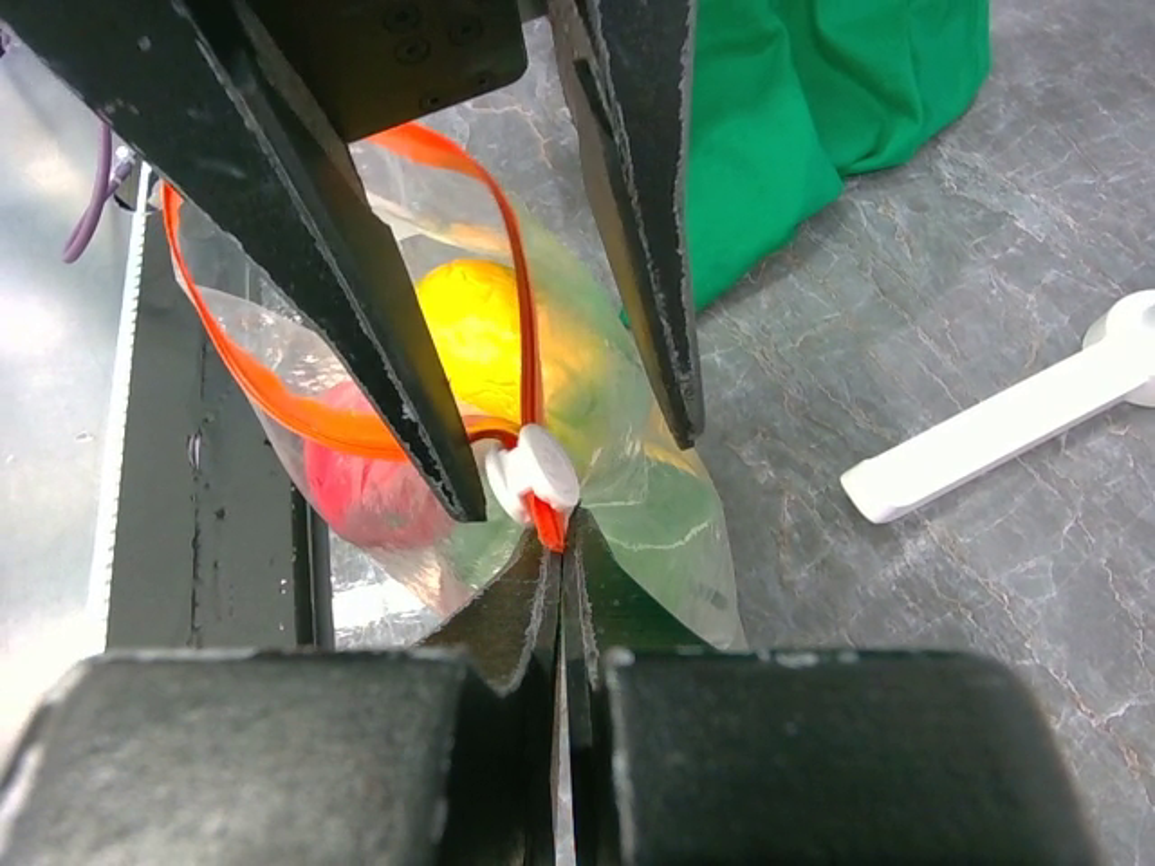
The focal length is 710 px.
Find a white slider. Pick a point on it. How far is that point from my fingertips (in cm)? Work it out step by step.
Where the fingertips would meet: at (565, 533), depth ≈ 14.9 cm
White slider: at (535, 468), depth ≈ 13.1 cm
Ahead = object depth − fingertip depth = 13.1 − 14.9 = -1.8 cm
Right of the fingertips ≈ -0.5 cm
Down from the fingertips ≈ -1.5 cm
Distance = √(ahead² + right² + down²) = √((-1.8)² + (-0.5)² + (-1.5)²) = 2.4 cm
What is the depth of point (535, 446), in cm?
13.4
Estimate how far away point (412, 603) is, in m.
0.381
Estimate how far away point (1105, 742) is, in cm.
30.4
